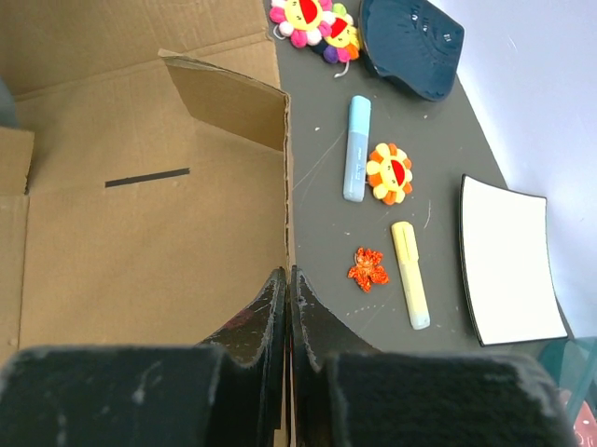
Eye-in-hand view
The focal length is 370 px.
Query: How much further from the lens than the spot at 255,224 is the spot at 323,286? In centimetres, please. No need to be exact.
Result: about 15 centimetres
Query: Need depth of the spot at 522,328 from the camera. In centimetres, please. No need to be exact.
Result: about 48 centimetres
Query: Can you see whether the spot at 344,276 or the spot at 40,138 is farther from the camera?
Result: the spot at 344,276
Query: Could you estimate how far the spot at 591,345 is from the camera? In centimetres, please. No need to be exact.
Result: about 49 centimetres
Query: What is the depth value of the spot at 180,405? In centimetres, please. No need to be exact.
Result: about 3 centimetres
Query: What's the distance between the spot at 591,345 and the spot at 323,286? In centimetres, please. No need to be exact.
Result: about 41 centimetres
